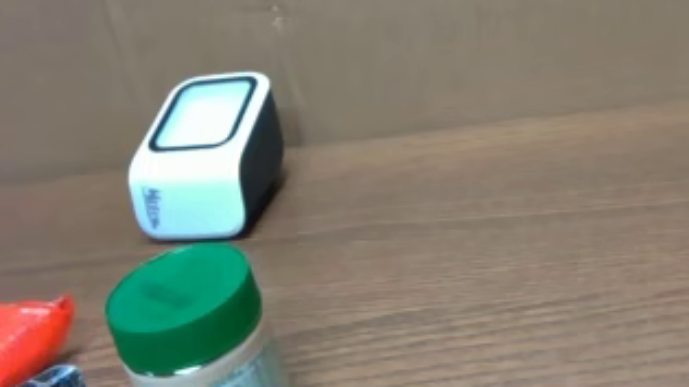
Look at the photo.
Input: ok so the spot at (x=73, y=364) and the spot at (x=515, y=22), which one is further away from the camera in this shot
Output: spot at (x=515, y=22)
Input: Depth of the spot at (x=418, y=337) from the viewer (centimeters)?
Output: 39.4
Input: Tell me the distance between the camera and the spot at (x=92, y=110). Measure in centimeters.
Output: 69.4
Input: What is the distance between the spot at (x=335, y=20) and the spot at (x=123, y=217), measured point to point (centimeters)?
Output: 24.0
Input: Find the distance between the spot at (x=29, y=204) and the spot at (x=515, y=22). Measure in centimeters.
Output: 46.1
Input: How far into the scene is the spot at (x=335, y=20), counting from the camera (centimeters)?
Output: 60.9
